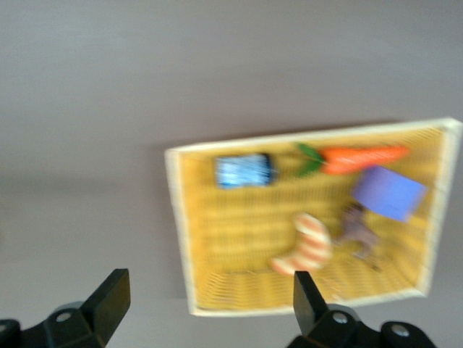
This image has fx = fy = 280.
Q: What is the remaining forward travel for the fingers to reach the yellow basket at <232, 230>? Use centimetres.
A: 29.5 centimetres
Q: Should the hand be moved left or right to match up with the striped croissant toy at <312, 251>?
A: right
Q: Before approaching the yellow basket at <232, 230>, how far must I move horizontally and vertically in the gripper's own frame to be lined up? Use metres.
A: 0.012 metres right, 0.066 metres down
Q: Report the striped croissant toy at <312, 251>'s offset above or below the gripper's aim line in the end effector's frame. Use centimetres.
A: 9.7 centimetres down
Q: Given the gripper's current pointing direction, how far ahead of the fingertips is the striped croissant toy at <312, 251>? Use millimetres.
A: 278 millimetres
